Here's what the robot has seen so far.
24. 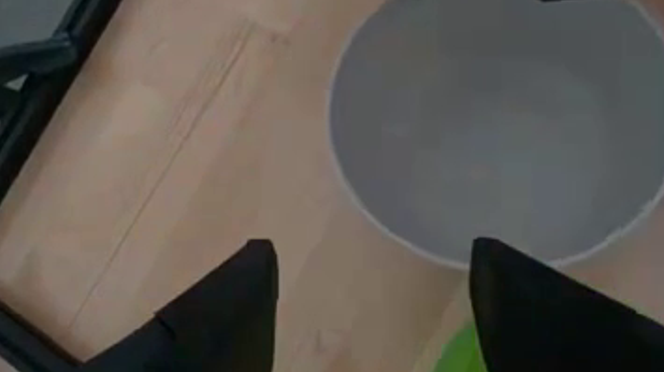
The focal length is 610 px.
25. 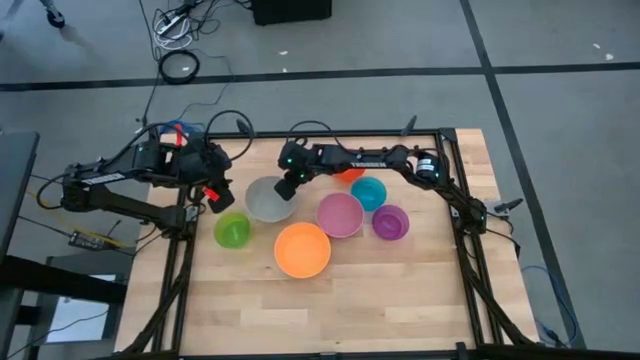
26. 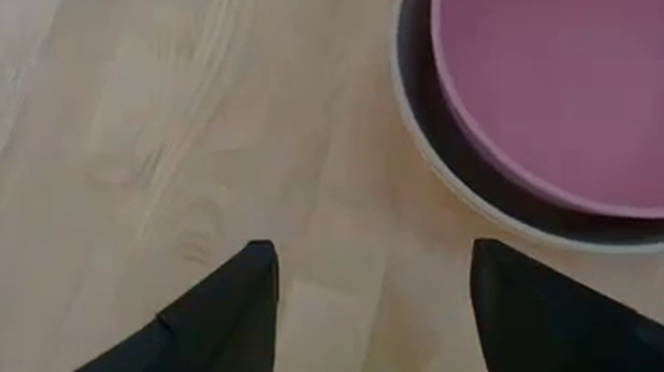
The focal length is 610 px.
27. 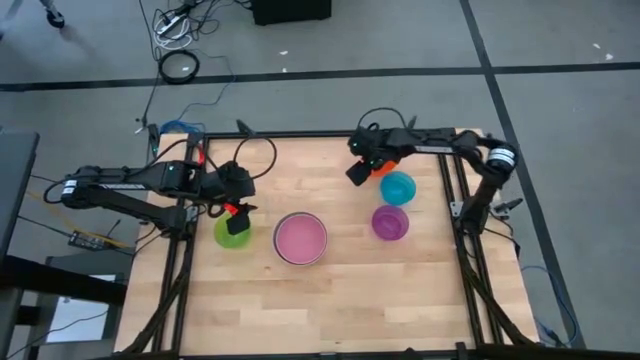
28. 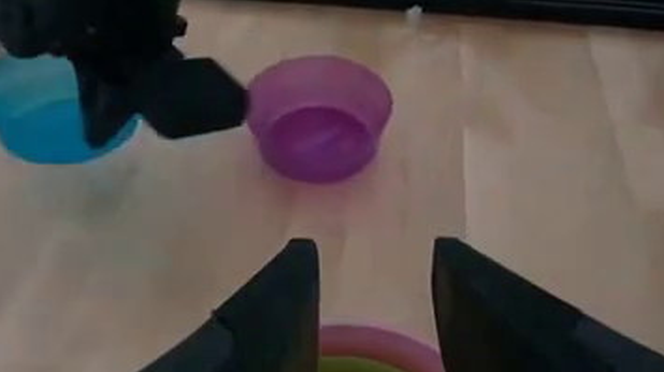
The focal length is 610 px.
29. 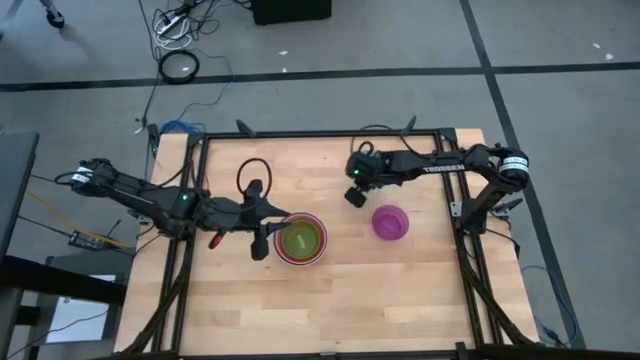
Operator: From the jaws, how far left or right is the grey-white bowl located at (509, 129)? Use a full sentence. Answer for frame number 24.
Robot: The lateral shift required before the jaws line up with the grey-white bowl located at (509, 129) is 10.0 centimeters right.
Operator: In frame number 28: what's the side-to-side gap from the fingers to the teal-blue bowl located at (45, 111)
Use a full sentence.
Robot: The horizontal offset in the image from the tool tip to the teal-blue bowl located at (45, 111) is 20.3 centimeters left.
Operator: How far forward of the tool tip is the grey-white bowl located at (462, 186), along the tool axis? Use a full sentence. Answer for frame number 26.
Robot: Counting only the direction the gripper points, the grey-white bowl located at (462, 186) is ahead of the jaw tips by 12.9 centimeters.
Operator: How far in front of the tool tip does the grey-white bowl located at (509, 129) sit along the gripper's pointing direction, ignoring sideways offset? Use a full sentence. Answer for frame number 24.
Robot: Depth-wise, along the approach, the grey-white bowl located at (509, 129) lies in front of the fingers by 25.6 centimeters.
